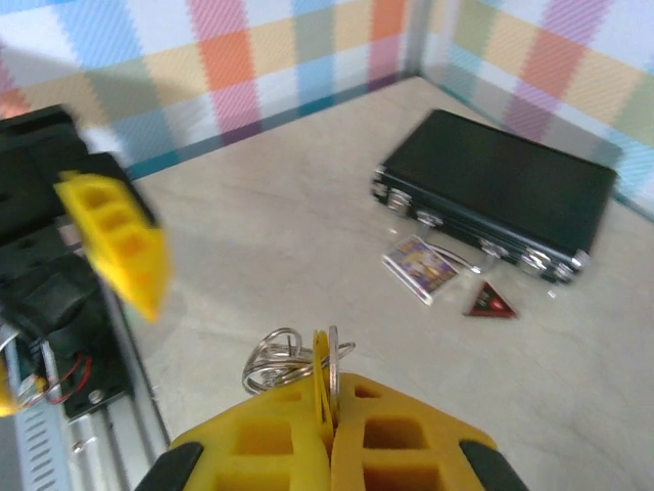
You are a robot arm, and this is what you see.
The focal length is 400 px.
**Question:** Distance of the spot at (33, 124) from the lens, in meters? Tell me briefly.
**Answer:** Roughly 0.168m from the viewpoint.

**Question:** How far away does the spot at (33, 139) sit from the point where this was shot, in meters? Answer in a sentence.
**Answer:** It's about 0.165m away.

**Question:** Measure how far the spot at (33, 124) and the spot at (408, 451) are from each other. In meters, please. Tell me briefly.
**Answer:** 0.191m or so.

